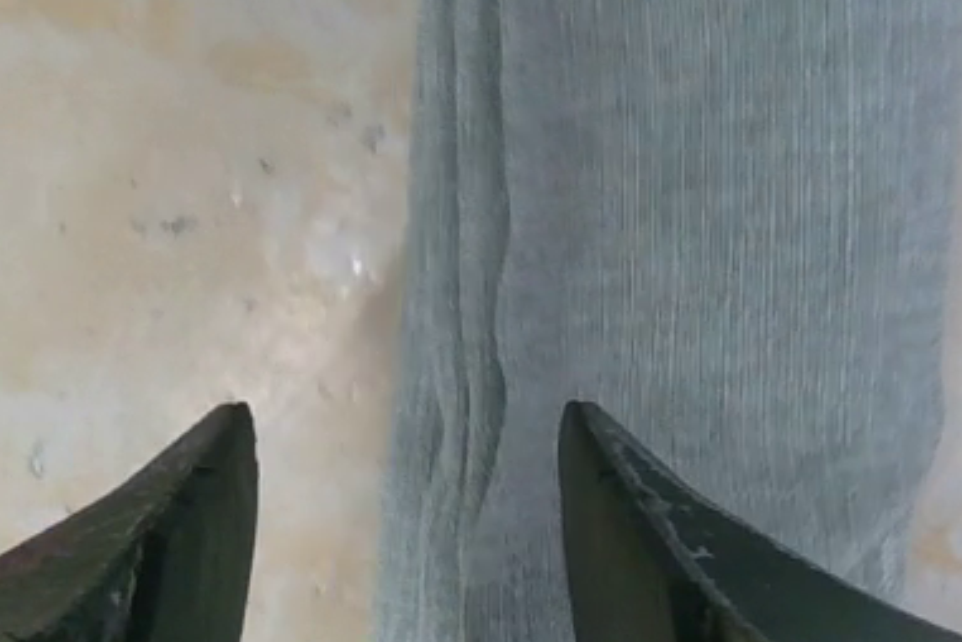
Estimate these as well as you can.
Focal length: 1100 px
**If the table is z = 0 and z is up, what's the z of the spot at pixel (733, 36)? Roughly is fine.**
Approx. 0 mm.

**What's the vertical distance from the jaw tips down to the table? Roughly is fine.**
Approx. 44 mm.

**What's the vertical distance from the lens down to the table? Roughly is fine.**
Approx. 187 mm.

